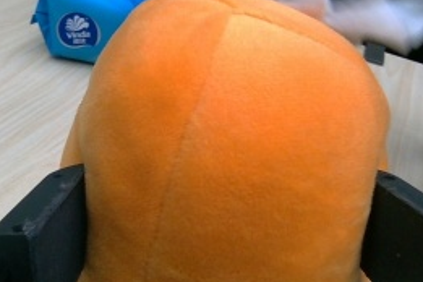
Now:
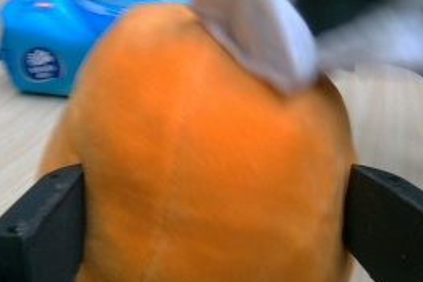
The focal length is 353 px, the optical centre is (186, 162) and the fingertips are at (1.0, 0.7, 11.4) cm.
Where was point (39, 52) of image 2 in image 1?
[77, 18]
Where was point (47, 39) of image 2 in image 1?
[86, 6]
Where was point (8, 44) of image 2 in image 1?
[46, 7]
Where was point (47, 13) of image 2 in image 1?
out of view
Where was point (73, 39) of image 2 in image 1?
[111, 8]
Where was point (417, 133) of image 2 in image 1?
out of view
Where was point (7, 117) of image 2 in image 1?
[42, 79]
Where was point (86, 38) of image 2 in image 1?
[124, 7]
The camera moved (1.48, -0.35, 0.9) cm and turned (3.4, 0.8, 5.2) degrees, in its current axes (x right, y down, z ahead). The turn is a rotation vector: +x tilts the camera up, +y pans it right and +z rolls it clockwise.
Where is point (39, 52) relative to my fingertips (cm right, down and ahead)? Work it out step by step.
Match in image 1: (77, 18)
Lens distortion: small
Corrected for the turn = (77, 18) rotated by (-3.4, -0.8, -5.2) degrees = (62, 52)
Parallax in x = 62 − 39 = 23 px
Pixels from centre = 62 − 186 = -124 px
Depth = (focal length × move right − pixels from centre × move ahead) / parallax = (353 × 1.48 − (-124) × 0.9) / 23 = (522.44 − (-111.6)) / 23 = 634.04 / 23 = 27.6 cm
Right of the camera = (x − centre x) × depth / focal length = (39 − 186) × 27.6 / 353 = -11.5 cm
Down from the camera = (y − centre y) × depth / focal length = (52 − 162) × 27.6 / 353 = -8.6 cm
Offset = (right, down, depth) − fingertips = (-11.5, -8.6, 27.6) − (1.0, 0.7, 11.4) = (-12.5, -9.3, 16.2) cm
Between the fingers? no
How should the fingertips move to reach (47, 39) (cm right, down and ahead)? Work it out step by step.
Match in image 1: (86, 6)
Lens distortion: small
Corrected for the turn = (86, 6) rotated by (-3.4, -0.8, -5.2) degrees = (70, 39)
Parallax in x = 70 − 47 = 23 px
Pixels from centre = 70 − 186 = -116 px
Depth = (focal length × move right − pixels from centre × move ahead) / parallax = (353 × 1.48 − (-116) × 0.9) / 23 = (522.44 − (-104.4)) / 23 = 626.84 / 23 = 27.3 cm
Right of the camera = (x − centre x) × depth / focal length = (47 − 186) × 27.3 / 353 = -10.7 cm
Down from the camera = (y − centre y) × depth / focal length = (39 − 162) × 27.3 / 353 = -9.5 cm
Offset = (right, down, depth) − fingertips = (-10.7, -9.5, 27.3) − (1.0, 0.7, 11.4) = (-11.7, -10.2, 15.9) cm
Between the fingers? no
